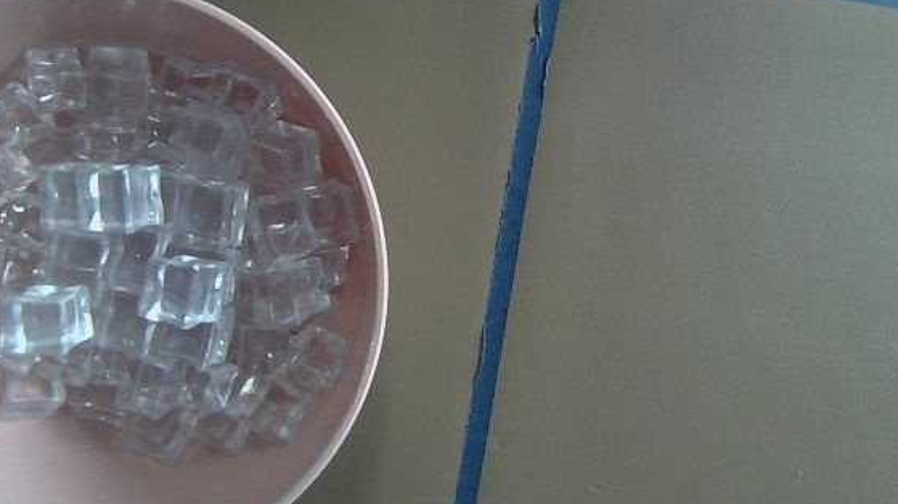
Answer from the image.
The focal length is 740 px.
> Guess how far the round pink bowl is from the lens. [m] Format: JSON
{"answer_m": 0.286}
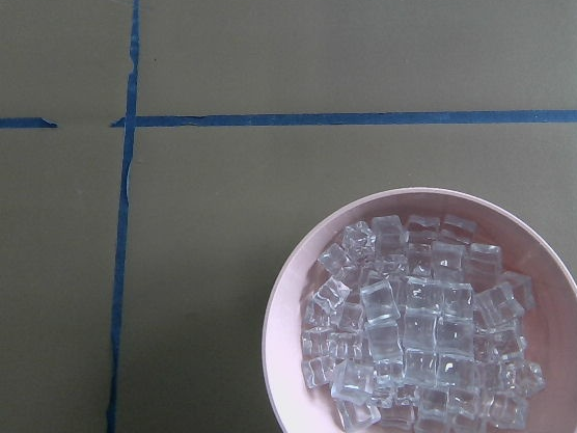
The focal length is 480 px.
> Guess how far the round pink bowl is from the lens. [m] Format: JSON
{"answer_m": 0.318}
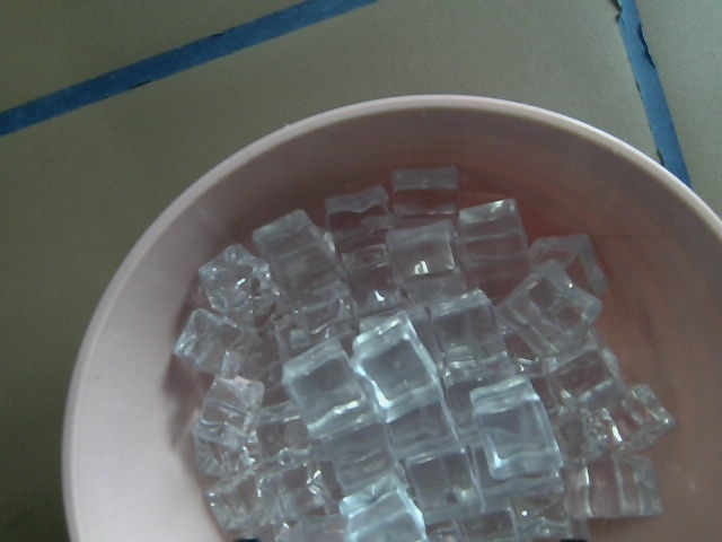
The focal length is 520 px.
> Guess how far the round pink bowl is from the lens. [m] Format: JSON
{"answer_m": 0.163}
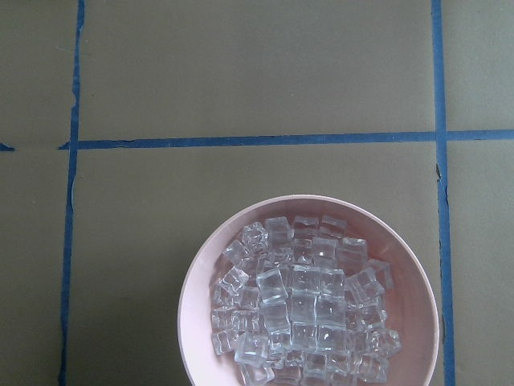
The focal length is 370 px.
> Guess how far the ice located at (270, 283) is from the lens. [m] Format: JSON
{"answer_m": 0.337}
